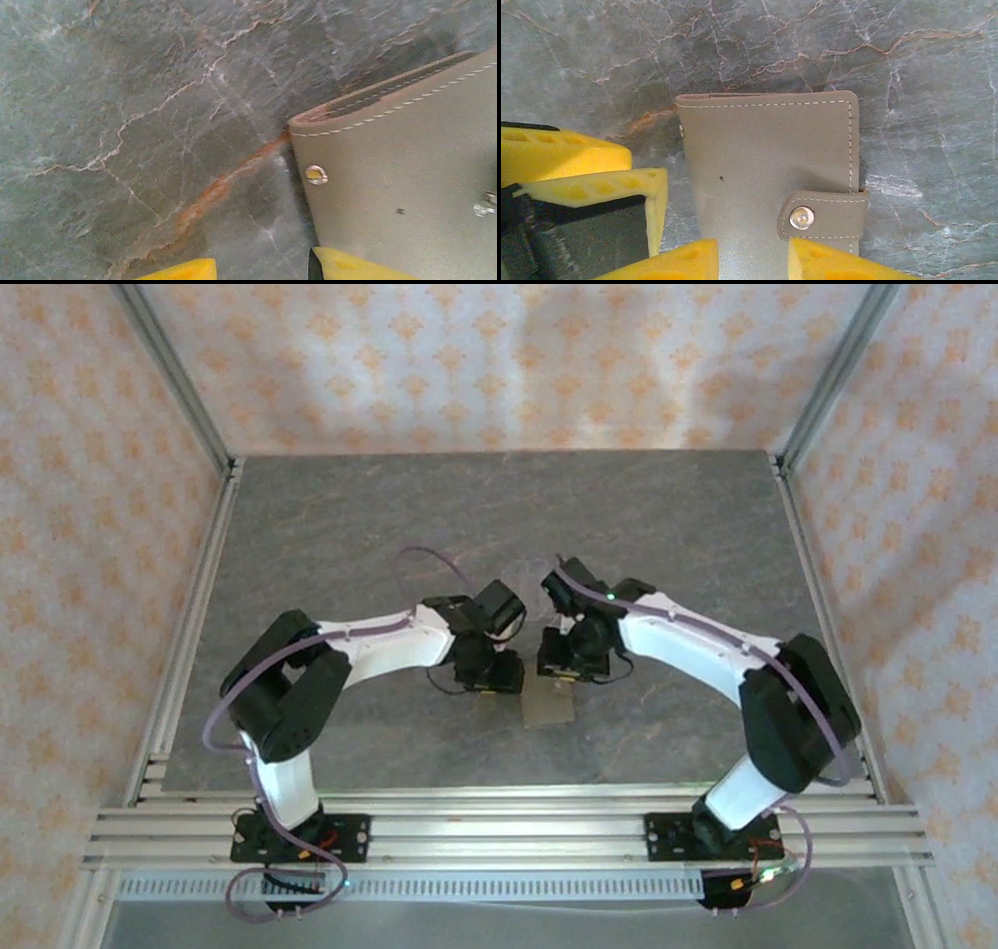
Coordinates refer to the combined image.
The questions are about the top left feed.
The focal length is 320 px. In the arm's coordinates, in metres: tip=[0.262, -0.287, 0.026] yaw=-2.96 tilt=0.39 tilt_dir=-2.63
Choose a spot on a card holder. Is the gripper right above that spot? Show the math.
Card holder: pixel (410, 176)
Where the gripper would land: (248, 238)
Error right in the image: about 0.045 m
Error up in the image: about 0.022 m
Image right, in the arm's axes = (cos(yaw), sin(yaw)) = (cos(-2.96), sin(-2.96)) = (-0.984, -0.181)
Image up, in the arm's axes = (-sin(yaw), cos(yaw)) = (0.181, -0.984)
Move = error right * image right + error up * image up = 0.045 * (-0.984, -0.181) + 0.022 * (0.181, -0.984) = (-0.040, -0.030) m
Target = tip + move = (0.262, -0.287) + (-0.040, -0.030) = (0.222, -0.317) m
Distance to move = sqrt((-0.040)^2 + (-0.030)^2) = 0.050 m
Lined up (within 0.02 m)? 0.050 >= 0.02, so no
